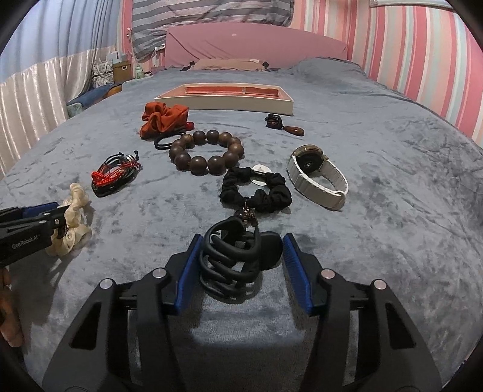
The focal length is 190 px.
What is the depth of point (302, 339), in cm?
8.1
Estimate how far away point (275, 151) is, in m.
0.25
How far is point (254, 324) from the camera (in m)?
0.09
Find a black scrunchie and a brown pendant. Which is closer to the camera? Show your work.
Black scrunchie: at (256, 193), depth: about 16.0 cm
Brown pendant: at (294, 130), depth: about 30.7 cm
Depths: 16.0 < 30.7
Answer: black scrunchie
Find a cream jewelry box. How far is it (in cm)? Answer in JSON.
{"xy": [229, 105], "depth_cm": 38.7}
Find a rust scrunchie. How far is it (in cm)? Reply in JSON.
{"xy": [163, 119], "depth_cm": 25.5}
